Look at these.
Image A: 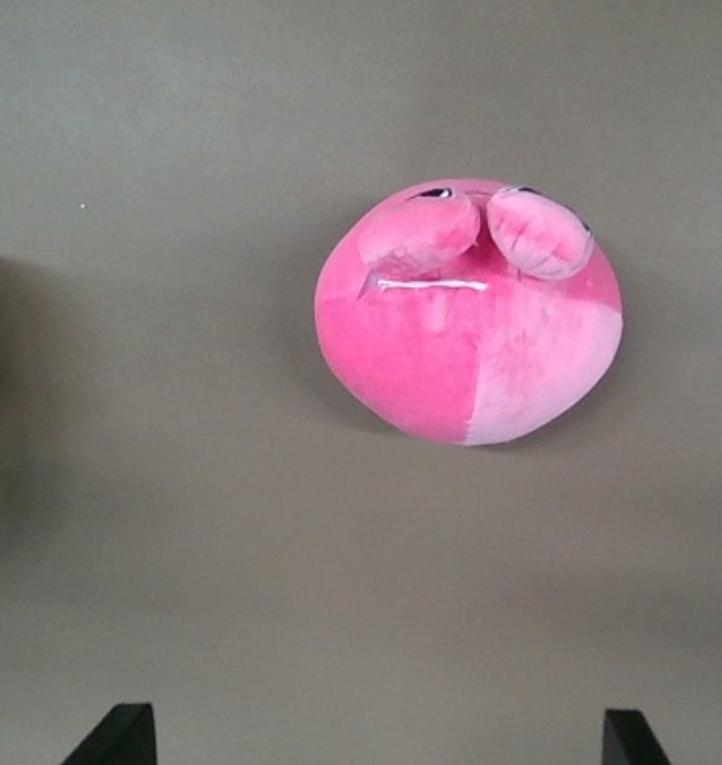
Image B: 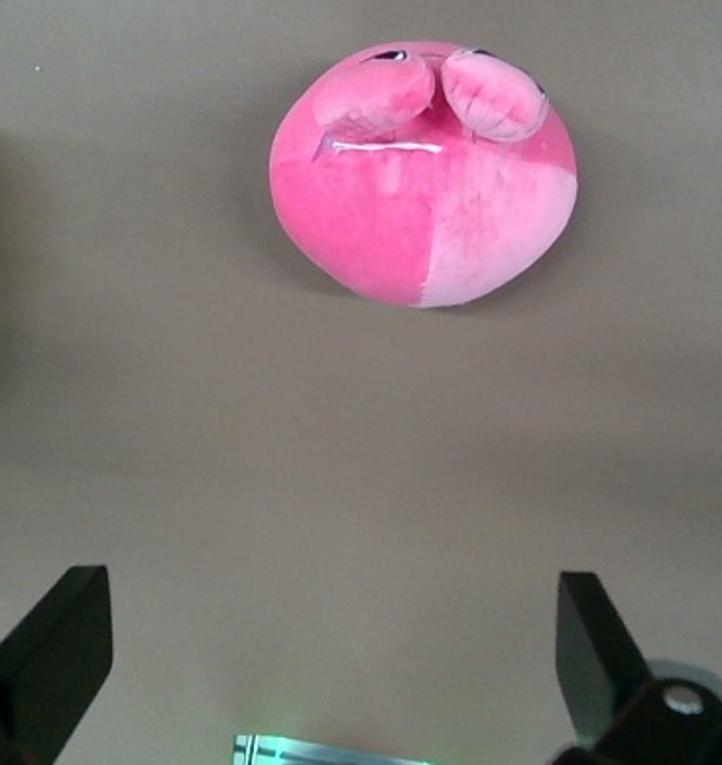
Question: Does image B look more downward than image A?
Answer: Yes

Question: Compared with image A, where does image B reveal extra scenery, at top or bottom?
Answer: Bottom

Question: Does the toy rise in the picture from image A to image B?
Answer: Yes

